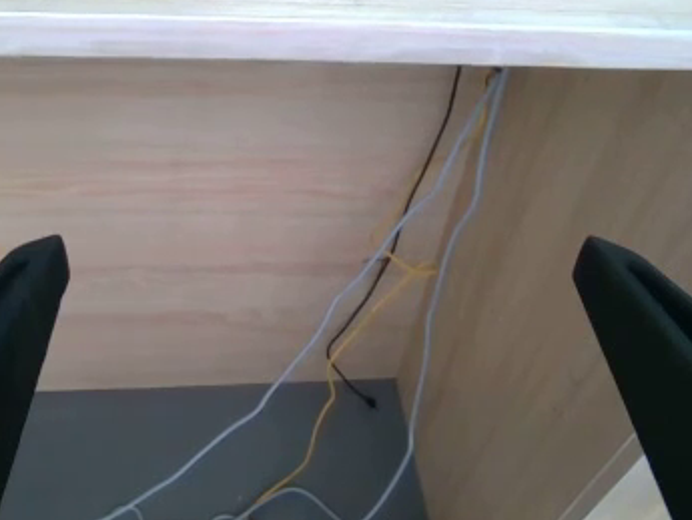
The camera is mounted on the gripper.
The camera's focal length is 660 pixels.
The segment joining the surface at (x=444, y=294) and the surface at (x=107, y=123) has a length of 21.4 inches.
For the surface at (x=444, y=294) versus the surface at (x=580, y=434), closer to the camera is the surface at (x=580, y=434).
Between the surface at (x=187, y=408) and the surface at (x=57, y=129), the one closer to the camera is the surface at (x=57, y=129).
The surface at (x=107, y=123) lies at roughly 32.0 inches from the camera.
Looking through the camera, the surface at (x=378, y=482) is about 44.8 inches away.
